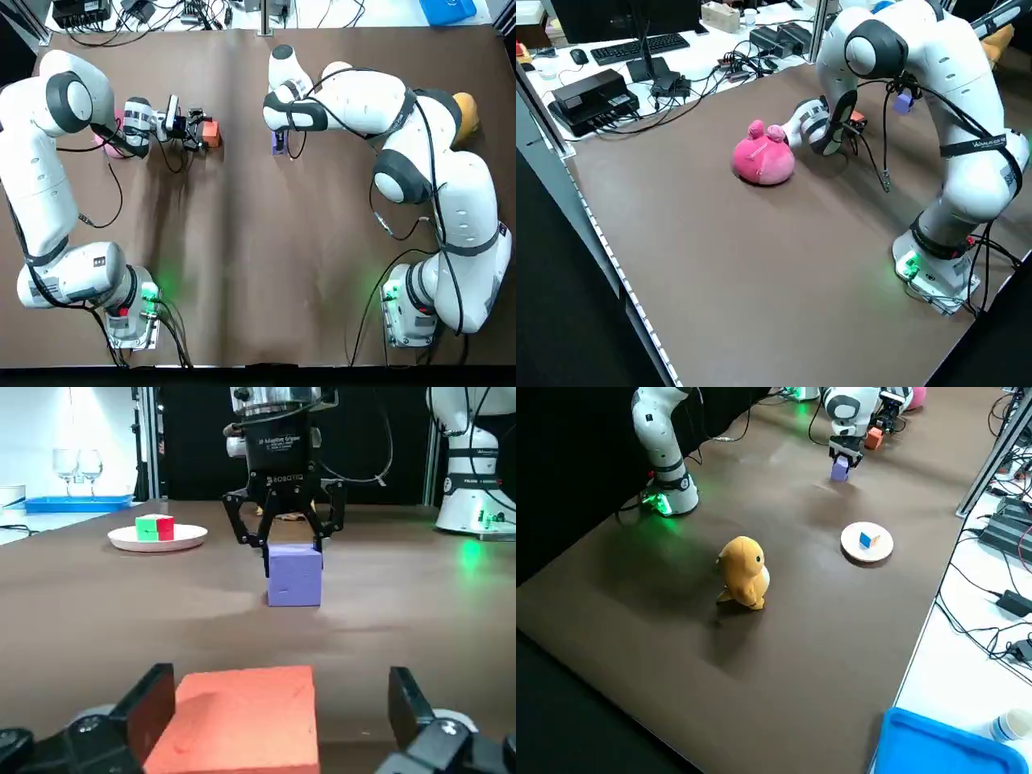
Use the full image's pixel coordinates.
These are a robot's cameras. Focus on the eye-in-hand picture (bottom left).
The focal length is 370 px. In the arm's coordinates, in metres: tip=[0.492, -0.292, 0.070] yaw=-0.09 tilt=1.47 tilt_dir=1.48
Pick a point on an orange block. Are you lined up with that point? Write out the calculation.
Orange block: at (242, 723)
Spot straight below the gripper: (283, 688)
Error right in the picture ≈ -0.014 m
Error up in the picture ≈ -0.021 m
Picture right, in the arm's axes = (cos(yaw), sin(yaw)) = (cos(-0.09), sin(-0.09)) = (0.996, -0.090)
Picture up, in the arm's axes = (-sin(yaw), cos(yaw)) = (0.090, 0.996)
Move = error right * picture right + error up * picture up = -0.014 * (0.996, -0.090) + (-0.021) * (0.090, 0.996) = (-0.016, -0.020) m
New position = tip + move = (0.492, -0.292) + (-0.016, -0.020) = (0.476, -0.312) m
Distance to move = sqrt((-0.016)^2 + (-0.020)^2) = 0.026 m
Lined up (within 0.02 m)? 0.026 >= 0.02, so no
